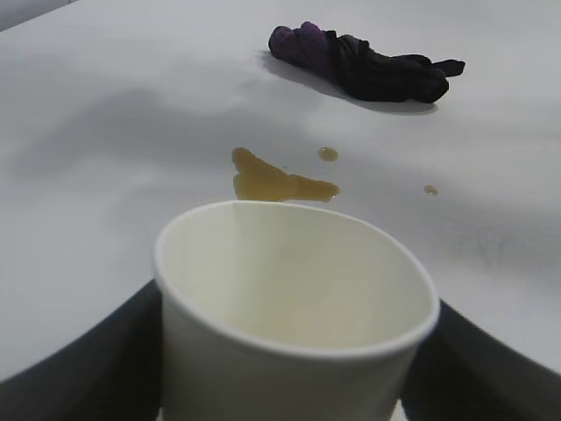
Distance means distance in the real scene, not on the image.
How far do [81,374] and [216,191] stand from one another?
0.187 meters

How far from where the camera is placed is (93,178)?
0.254m

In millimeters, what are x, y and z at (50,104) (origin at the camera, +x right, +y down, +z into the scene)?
(-155, -62, 300)

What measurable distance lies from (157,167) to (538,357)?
0.218 meters

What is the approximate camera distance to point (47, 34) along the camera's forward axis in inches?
14.49

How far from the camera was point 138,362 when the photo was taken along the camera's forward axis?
90 millimetres

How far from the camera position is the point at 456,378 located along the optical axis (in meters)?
0.079

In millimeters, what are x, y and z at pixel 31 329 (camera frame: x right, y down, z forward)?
(-104, 53, 187)

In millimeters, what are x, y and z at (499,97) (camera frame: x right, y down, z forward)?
(178, -85, 381)

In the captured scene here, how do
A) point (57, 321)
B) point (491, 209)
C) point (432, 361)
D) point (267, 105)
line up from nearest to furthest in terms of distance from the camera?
point (432, 361), point (57, 321), point (491, 209), point (267, 105)

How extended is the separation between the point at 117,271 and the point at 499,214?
0.716 feet

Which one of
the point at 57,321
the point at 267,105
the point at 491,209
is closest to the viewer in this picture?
the point at 57,321

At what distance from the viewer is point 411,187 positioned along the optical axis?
285 millimetres

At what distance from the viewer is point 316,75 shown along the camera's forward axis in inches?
14.37

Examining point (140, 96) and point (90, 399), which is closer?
point (90, 399)

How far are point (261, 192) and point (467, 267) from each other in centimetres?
11.9

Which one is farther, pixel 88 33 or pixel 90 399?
pixel 88 33

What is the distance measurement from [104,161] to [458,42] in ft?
1.200

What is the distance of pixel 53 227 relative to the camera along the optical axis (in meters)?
0.225

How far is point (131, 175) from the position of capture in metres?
0.260

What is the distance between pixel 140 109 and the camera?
1.017 feet

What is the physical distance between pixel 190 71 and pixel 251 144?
10.1 cm
